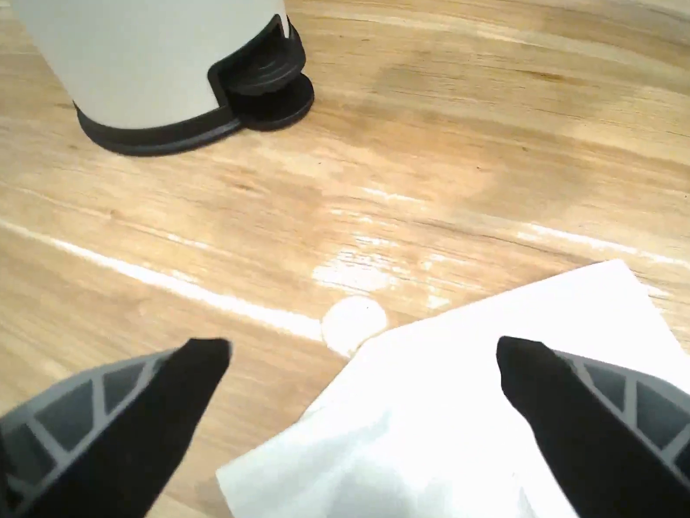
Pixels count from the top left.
In this image, the depth of the small round pale glossy spill located at (355,320) is roughly 21.2 centimeters.
A grasp on the small round pale glossy spill located at (355,320) requires a jaw opening of about 3.3 centimeters.
